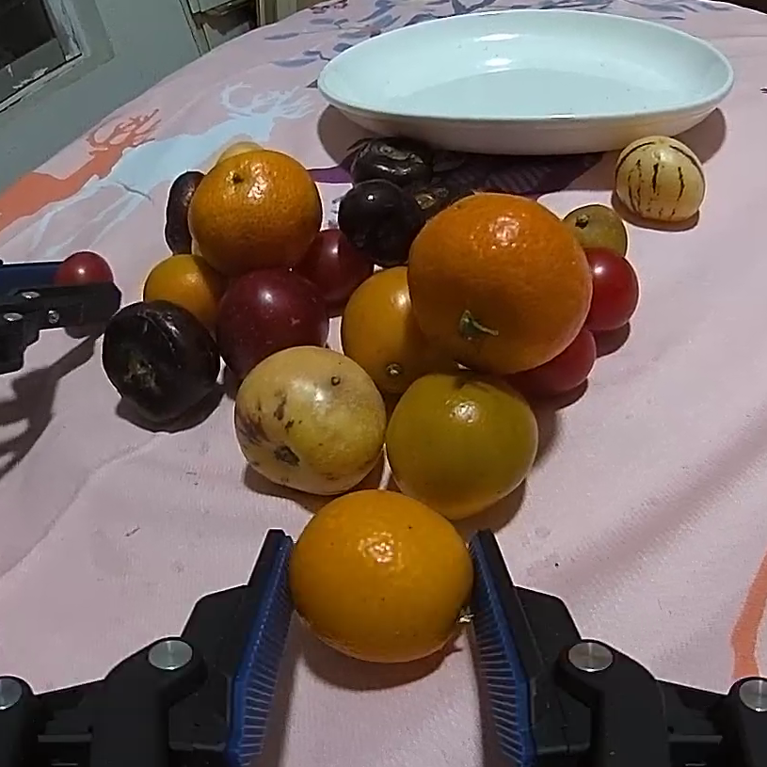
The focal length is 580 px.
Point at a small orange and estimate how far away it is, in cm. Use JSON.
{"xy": [382, 576], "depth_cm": 10.0}
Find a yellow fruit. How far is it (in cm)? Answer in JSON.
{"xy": [311, 433], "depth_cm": 14.1}
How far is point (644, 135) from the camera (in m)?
0.23
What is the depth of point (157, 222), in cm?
29.7
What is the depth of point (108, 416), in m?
0.20
